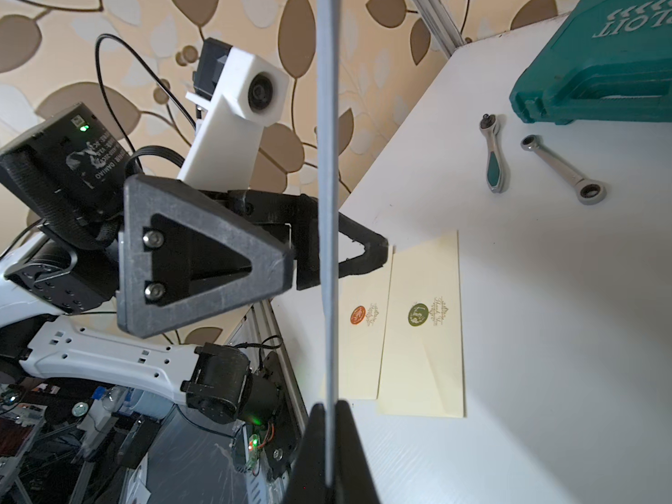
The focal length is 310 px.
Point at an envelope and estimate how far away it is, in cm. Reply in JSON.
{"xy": [422, 356], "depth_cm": 35.6}
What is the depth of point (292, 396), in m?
0.488
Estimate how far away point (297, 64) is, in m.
0.653
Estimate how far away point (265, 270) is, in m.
0.131
